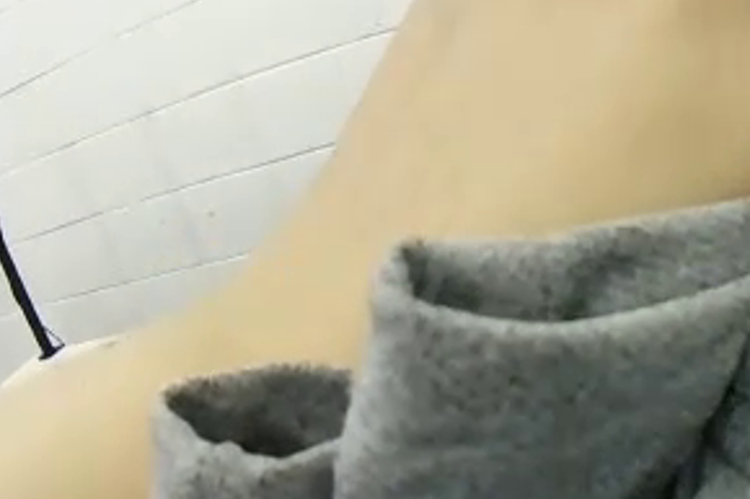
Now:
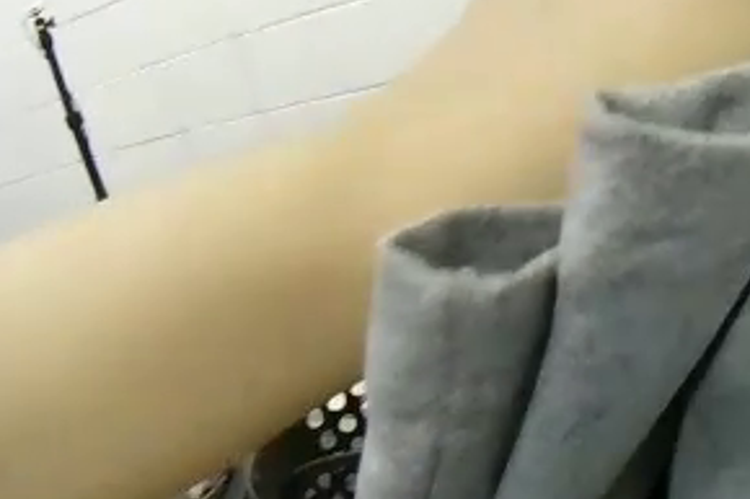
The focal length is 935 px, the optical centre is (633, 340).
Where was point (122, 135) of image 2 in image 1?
[35, 223]
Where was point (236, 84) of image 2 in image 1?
[148, 162]
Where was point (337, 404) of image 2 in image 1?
out of view
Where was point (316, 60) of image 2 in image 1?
[227, 134]
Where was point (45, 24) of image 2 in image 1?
out of view
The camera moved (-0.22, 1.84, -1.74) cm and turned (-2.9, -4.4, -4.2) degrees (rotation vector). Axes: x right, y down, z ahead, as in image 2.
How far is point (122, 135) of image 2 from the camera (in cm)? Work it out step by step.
Same point in image 1: (35, 223)
Lens distortion: too large to triangulate
Depth ≈ 211.9 cm
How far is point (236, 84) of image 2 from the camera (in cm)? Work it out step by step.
Same point in image 1: (148, 162)
Lens distortion: too large to triangulate
Depth ≈ 197.5 cm
